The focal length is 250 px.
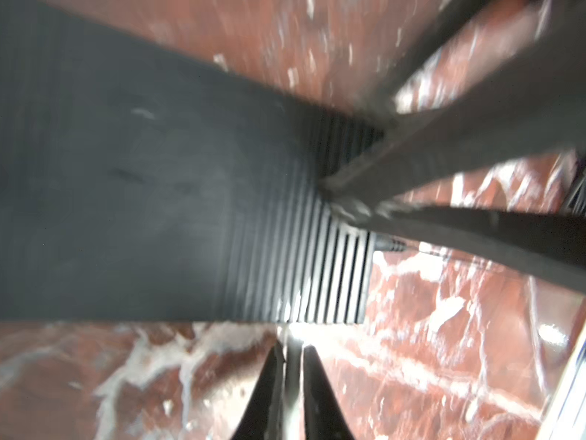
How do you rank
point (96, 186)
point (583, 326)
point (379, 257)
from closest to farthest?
point (96, 186), point (379, 257), point (583, 326)

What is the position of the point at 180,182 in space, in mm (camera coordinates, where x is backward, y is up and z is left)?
(-66, 10, 30)

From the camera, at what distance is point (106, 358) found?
0.08 meters

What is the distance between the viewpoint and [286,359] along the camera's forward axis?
4.09 inches

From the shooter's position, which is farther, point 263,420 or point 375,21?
point 375,21

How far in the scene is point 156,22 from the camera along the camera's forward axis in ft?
0.27

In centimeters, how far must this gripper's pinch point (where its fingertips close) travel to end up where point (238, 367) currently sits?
2.3

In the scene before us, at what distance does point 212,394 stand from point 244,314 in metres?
0.05

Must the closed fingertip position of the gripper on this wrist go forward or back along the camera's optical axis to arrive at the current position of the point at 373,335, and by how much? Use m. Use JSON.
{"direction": "forward", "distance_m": 0.031}

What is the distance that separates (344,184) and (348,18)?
0.09 m

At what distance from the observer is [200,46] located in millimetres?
89

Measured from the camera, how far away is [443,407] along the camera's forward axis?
14.9 centimetres

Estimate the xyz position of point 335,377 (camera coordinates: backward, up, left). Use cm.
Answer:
(-11.9, -7.0, -2.0)

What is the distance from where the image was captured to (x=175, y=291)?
0.07 m

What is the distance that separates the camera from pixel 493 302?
0.526 ft

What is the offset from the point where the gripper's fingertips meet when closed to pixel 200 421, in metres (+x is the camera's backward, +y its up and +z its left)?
(-0.002, -0.023, 0.036)

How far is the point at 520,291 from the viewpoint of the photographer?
0.560 ft

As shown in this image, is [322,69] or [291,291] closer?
[291,291]

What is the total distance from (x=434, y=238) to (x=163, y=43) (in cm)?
10.5

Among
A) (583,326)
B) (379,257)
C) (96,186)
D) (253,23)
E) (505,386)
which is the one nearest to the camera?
(96,186)

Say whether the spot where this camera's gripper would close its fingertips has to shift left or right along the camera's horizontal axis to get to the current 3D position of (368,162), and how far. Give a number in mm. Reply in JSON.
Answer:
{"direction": "right", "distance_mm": 20}

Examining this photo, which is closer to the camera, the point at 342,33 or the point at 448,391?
the point at 342,33

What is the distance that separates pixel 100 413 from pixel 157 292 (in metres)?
0.06

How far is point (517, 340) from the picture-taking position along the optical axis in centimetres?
17.3

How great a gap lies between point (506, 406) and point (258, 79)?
25.0 centimetres

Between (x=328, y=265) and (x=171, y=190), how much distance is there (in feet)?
0.17

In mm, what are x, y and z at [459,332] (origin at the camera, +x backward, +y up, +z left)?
(-150, -64, -101)
